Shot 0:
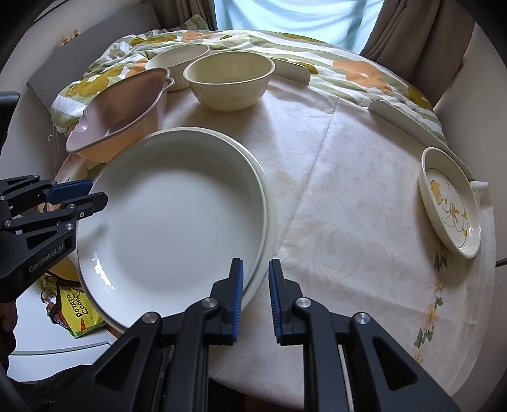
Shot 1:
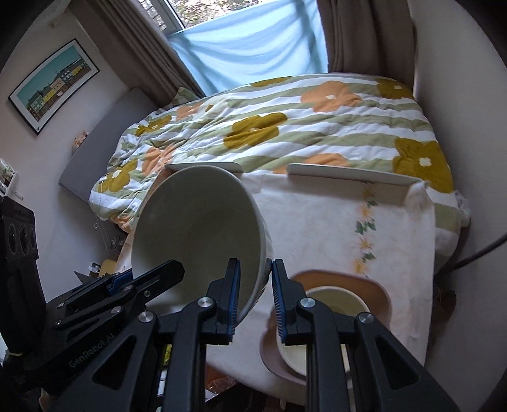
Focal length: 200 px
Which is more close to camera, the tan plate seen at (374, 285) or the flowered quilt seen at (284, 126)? tan plate
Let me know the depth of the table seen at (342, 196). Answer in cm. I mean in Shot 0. 18.6
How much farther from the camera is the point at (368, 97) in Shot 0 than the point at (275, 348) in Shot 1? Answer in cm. 34.7
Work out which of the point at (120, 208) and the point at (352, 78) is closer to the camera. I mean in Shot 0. point at (120, 208)
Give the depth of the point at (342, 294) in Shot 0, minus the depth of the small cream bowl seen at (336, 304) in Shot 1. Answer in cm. -4.3
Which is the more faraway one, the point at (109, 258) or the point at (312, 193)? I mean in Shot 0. point at (312, 193)
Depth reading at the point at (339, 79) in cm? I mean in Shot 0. 57.3
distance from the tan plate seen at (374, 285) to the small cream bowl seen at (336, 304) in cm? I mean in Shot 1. 5.1
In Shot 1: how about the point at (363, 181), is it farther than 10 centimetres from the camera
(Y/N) Y
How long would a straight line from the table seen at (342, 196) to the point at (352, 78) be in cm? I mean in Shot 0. 76.1
